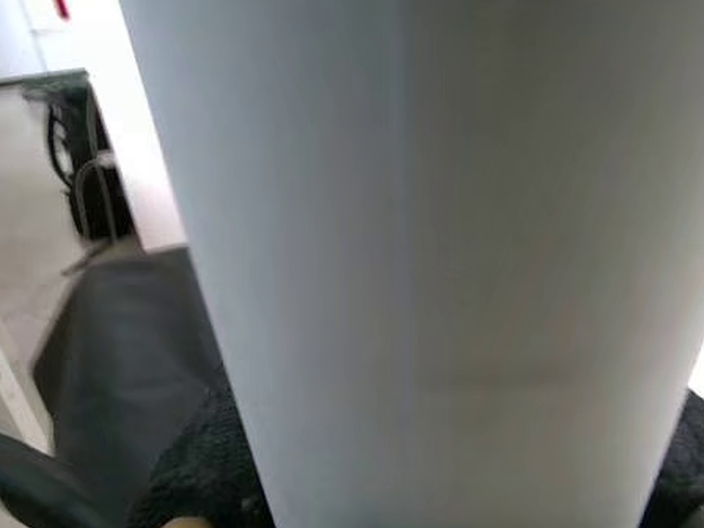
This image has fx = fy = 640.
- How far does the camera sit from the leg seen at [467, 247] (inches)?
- 1.8 in.
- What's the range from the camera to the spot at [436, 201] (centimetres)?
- 4.5 cm.
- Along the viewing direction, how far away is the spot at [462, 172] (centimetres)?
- 4.3 cm.
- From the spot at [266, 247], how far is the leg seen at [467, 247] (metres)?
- 0.016 m.
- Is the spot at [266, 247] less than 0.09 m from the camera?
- Yes.
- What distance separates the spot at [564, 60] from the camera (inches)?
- 1.6 in.
